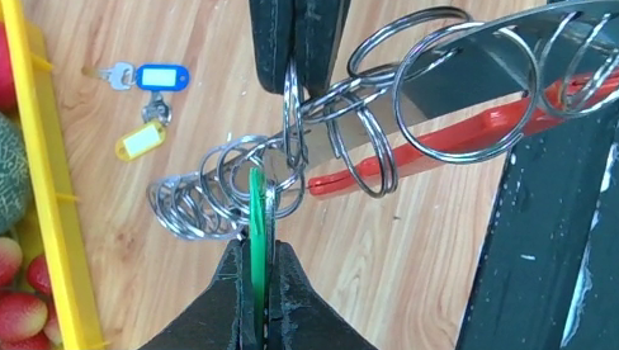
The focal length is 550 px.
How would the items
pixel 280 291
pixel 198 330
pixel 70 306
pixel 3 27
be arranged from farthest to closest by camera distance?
1. pixel 3 27
2. pixel 70 306
3. pixel 280 291
4. pixel 198 330

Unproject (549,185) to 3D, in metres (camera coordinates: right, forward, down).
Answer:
(0.170, 0.404, 0.008)

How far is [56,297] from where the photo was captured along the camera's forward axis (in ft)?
1.268

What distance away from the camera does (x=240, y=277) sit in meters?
0.112

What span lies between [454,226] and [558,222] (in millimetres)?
70

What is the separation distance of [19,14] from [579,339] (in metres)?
0.491

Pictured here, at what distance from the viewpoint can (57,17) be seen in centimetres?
49.8

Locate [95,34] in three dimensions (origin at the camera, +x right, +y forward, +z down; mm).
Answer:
(-195, 488, -128)

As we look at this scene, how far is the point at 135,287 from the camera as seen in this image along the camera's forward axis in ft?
1.457

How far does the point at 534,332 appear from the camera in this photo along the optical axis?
1.273 ft

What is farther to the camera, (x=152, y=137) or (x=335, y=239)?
(x=152, y=137)

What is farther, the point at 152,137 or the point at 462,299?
the point at 152,137

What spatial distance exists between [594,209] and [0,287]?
17.30 inches

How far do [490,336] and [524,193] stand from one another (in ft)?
0.345

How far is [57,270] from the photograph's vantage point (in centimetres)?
39.0

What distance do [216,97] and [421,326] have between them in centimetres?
24.4

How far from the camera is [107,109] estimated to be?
47.4cm

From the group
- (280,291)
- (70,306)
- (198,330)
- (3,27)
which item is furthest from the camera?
(3,27)

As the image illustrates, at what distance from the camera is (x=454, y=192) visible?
1.366ft

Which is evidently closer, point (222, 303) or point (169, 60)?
point (222, 303)

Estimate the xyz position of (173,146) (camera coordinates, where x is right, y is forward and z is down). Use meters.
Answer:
(-0.116, 0.459, -0.024)

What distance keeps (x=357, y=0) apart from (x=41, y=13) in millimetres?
296

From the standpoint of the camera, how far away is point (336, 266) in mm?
421
